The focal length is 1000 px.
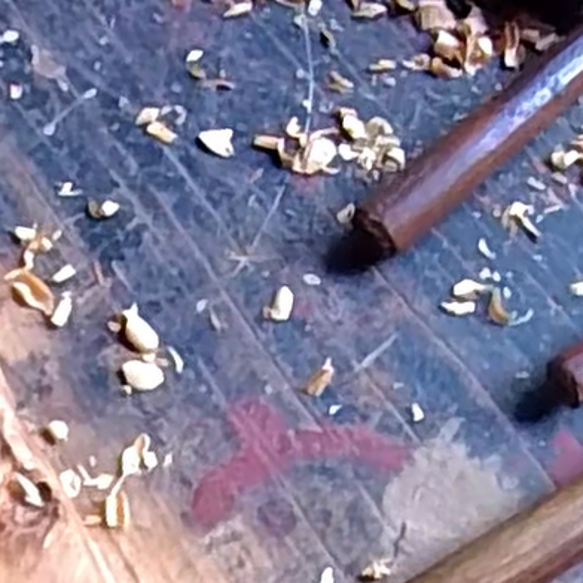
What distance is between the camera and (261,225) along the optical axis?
28.8cm

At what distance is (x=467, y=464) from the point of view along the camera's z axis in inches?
10.01

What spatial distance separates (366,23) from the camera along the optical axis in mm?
317

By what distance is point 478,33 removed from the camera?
307 millimetres

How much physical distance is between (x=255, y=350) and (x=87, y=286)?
0.164ft

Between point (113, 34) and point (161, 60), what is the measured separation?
0.062ft

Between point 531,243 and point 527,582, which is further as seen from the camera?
point 531,243

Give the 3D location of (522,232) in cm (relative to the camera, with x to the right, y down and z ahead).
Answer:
(6.7, -1.7, 28.2)

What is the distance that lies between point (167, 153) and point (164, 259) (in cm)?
3.5

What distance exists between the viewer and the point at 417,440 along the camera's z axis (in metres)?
0.258

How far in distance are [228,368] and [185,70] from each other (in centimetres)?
9.9

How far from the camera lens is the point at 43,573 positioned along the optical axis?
222 mm

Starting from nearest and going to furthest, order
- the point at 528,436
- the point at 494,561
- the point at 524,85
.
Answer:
1. the point at 494,561
2. the point at 528,436
3. the point at 524,85

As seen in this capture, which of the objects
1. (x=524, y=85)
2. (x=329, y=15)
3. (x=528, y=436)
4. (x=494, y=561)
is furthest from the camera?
(x=329, y=15)

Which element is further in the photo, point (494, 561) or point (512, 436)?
point (512, 436)

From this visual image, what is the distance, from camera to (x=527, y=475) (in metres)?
0.252

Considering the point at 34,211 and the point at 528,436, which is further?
the point at 34,211

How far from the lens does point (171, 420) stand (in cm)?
26.4

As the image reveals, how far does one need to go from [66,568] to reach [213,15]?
17.8 centimetres

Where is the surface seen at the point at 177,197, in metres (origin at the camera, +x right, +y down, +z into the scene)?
(-0.032, -0.027, 0.292)

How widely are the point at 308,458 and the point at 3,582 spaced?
7.7 cm

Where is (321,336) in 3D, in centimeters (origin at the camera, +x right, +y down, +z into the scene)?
(0.9, 1.2, 27.1)

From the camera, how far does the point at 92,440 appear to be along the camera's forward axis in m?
0.262
